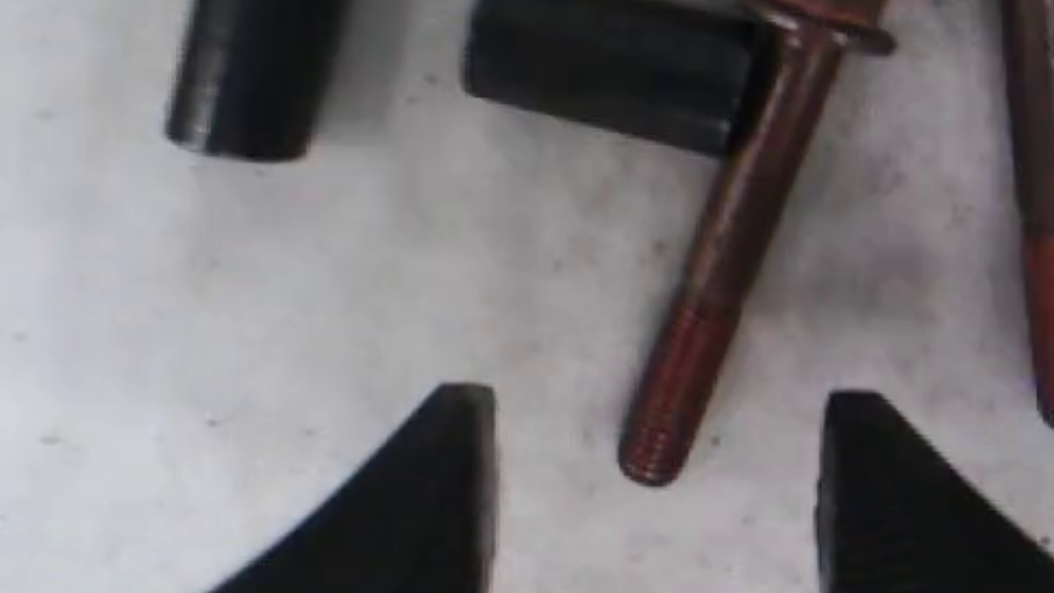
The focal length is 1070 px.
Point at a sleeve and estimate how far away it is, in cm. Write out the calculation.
Position in the image: (618, 57)
Opposite edges: (471, 22), (759, 95)
Size in the image = sqrt((759 - 471)^2 + (95 - 22)^2) = 297 px
Actual size: about 3.6 cm
Distance from the camera = focal length * actual size / size in the image = 1070 * 3.6 / 297 = 13.0 cm
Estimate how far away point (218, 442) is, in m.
0.156
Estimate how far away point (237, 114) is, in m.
0.132
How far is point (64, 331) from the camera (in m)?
0.156
